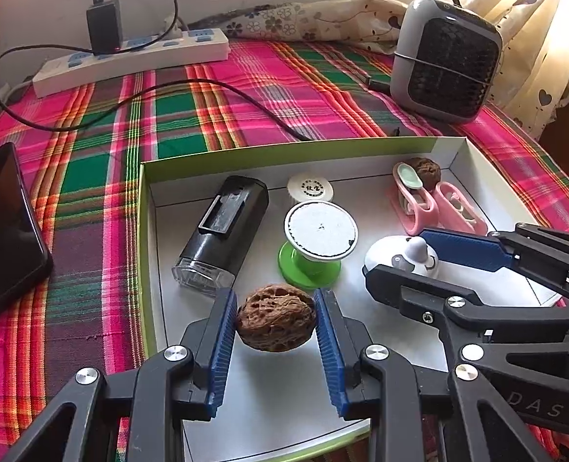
> Going by depth from the camera, is the surface at (406, 99) the nearer one relative to the surface at (167, 290)? (Y/N)
N.
> What is the depth value of the surface at (312, 86)? A rough figure will do. Don't use digits.
Twelve inches.
> Let me know the depth of the surface at (96, 286). A rough figure will do. Don't use digits.
Five inches.
> the surface at (73, 180) further from lens than the surface at (330, 52)
(Y/N)
N.
> From this vantage point, how far off is the surface at (450, 105)? A rough figure will do. Don't use digits.
Eleven inches.
